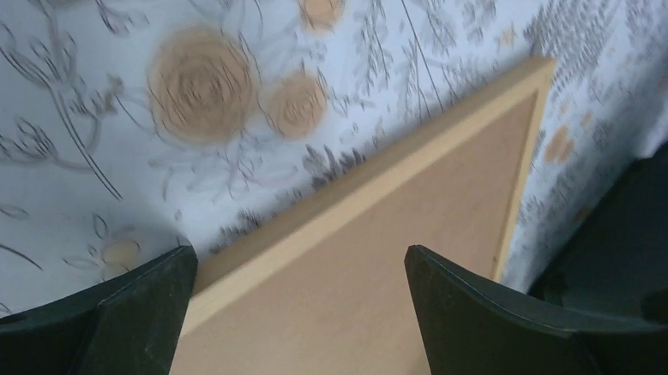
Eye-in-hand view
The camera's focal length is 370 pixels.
**Question:** How far apart are the fingertips and the board located at [300, 335]? (Unit: m) A rough figure will do.
**Answer:** 0.08

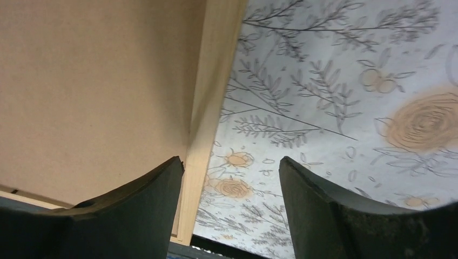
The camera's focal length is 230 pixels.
**Question:** How far apart are the fingertips and the fern-print cloth located at [341, 100]? (Unit: m) A rough figure will do.
**Answer:** 0.07

